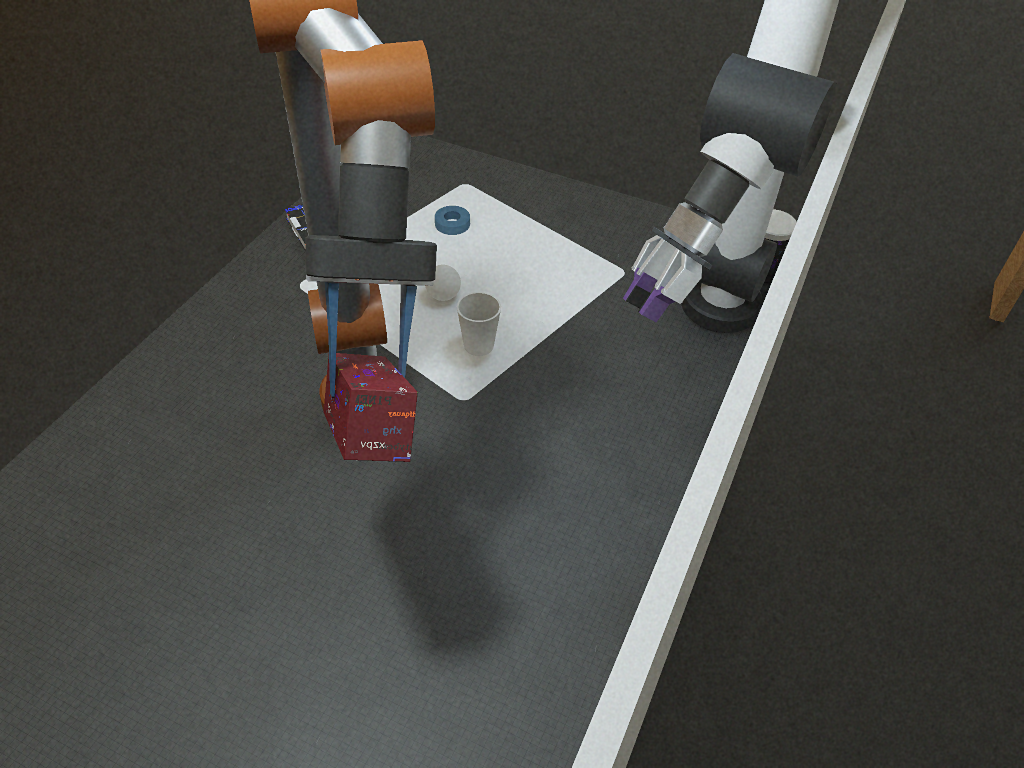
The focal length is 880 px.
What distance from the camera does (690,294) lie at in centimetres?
152.7

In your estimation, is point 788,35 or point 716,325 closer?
point 788,35

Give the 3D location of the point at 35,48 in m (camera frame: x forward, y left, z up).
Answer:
(3.591, 1.954, 1.376)

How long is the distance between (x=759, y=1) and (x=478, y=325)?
11.205ft

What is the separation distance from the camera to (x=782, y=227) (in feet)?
5.04

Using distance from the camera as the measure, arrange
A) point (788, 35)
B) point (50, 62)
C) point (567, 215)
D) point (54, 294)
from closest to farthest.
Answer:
point (788, 35)
point (567, 215)
point (54, 294)
point (50, 62)

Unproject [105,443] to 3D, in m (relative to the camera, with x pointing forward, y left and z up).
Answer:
(1.311, 0.609, -0.089)

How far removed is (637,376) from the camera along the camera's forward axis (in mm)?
1438

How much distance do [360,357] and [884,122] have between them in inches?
120.37

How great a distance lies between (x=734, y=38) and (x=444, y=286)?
9.534 ft

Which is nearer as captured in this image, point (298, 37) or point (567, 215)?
point (298, 37)

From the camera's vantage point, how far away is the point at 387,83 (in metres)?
0.82

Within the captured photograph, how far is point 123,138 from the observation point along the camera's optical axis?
3164mm

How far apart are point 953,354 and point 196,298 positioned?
6.851 ft

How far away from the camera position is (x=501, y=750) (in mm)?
1024

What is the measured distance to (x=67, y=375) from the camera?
2377mm

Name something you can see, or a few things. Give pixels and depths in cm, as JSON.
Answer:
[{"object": "cup", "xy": [478, 331], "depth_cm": 140.5}]

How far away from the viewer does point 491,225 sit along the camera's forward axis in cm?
169.9
